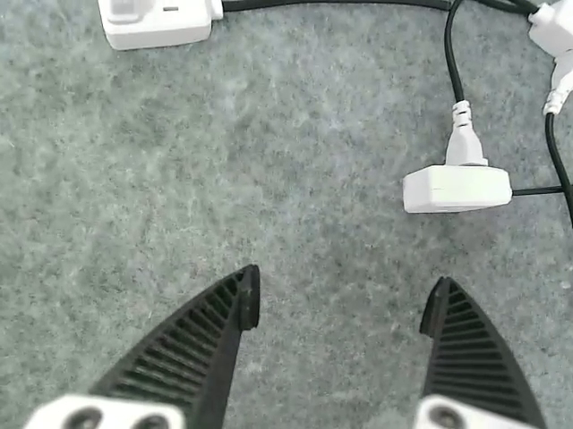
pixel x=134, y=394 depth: 8.0 centimeters
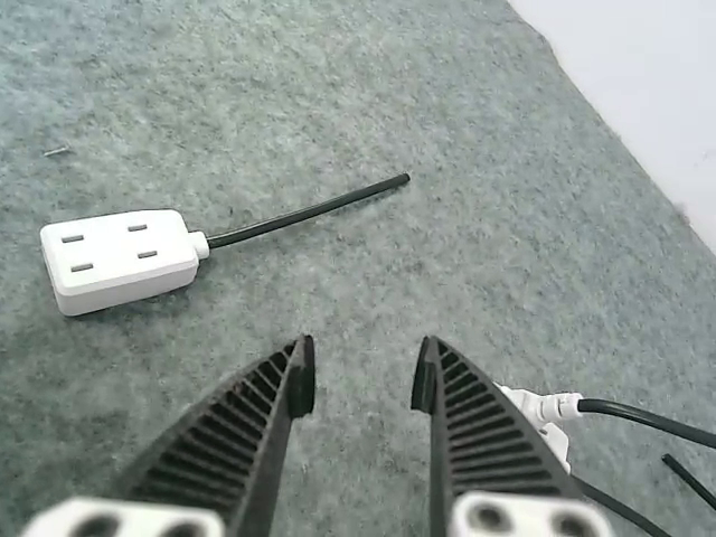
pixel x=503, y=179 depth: 33.5 centimeters
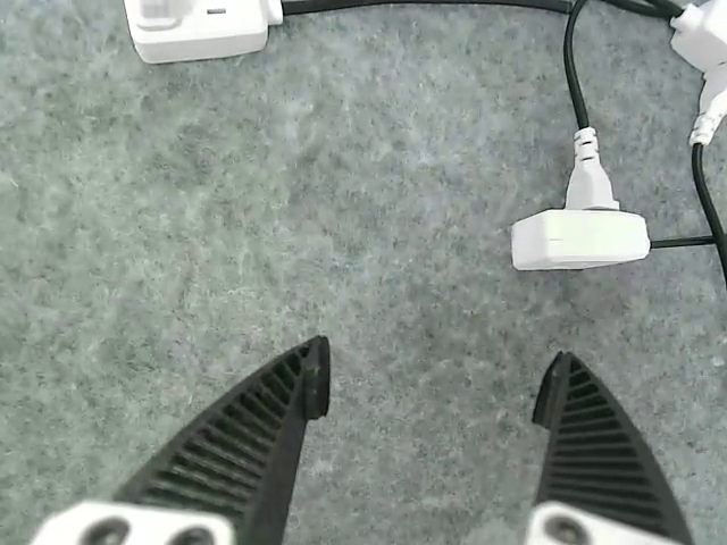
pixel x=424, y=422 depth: 21.6 centimeters
